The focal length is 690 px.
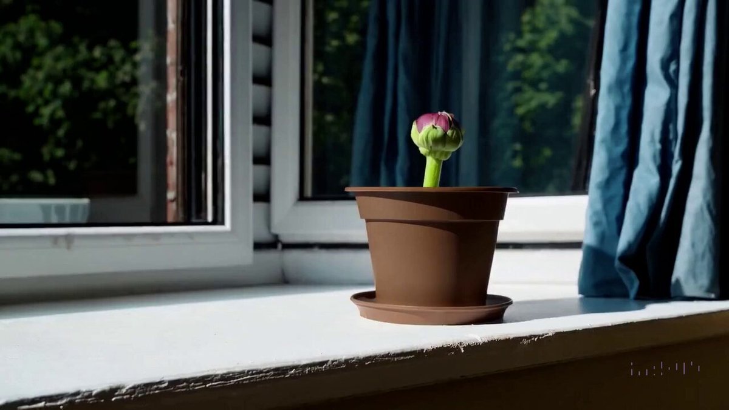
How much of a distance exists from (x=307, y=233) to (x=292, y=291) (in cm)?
17

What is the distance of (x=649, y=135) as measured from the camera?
898 mm

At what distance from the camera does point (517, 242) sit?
3.66ft

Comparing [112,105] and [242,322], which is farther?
[112,105]

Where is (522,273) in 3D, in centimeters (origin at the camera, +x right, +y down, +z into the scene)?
(25, 11, 111)

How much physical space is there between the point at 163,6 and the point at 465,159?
33.6 inches

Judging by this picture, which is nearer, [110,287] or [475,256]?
[475,256]

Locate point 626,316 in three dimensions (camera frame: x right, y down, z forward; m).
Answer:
(0.29, 0.12, 0.76)

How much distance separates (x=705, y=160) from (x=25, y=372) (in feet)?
2.57

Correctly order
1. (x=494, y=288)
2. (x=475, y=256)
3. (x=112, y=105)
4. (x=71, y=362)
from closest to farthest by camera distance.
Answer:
(x=71, y=362), (x=475, y=256), (x=494, y=288), (x=112, y=105)

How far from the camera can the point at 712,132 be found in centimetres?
86

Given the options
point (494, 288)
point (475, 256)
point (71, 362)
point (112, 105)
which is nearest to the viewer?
point (71, 362)

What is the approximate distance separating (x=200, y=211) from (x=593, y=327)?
0.70 meters

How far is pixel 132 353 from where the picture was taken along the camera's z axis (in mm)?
573

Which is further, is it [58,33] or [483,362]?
[58,33]

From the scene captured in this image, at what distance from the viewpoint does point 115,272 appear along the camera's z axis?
1001 millimetres

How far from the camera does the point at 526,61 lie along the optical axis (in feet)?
9.77

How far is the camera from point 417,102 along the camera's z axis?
1.54m

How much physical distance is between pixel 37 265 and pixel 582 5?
274 cm

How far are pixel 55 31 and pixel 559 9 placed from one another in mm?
2717

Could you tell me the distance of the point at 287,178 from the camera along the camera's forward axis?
4.04 ft

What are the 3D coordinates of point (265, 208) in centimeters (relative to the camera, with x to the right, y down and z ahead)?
(-18, 1, 122)

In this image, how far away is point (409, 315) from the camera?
712 millimetres
